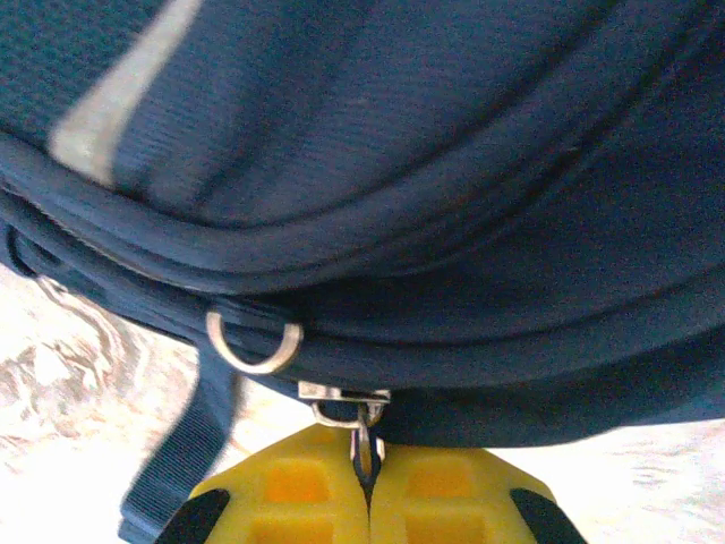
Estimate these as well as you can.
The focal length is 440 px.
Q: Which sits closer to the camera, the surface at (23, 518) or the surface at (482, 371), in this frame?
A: the surface at (482, 371)
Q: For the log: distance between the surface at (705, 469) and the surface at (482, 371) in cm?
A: 9.8 cm
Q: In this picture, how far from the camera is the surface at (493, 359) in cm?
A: 8.1 cm
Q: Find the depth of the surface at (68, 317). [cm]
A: 20.8 cm
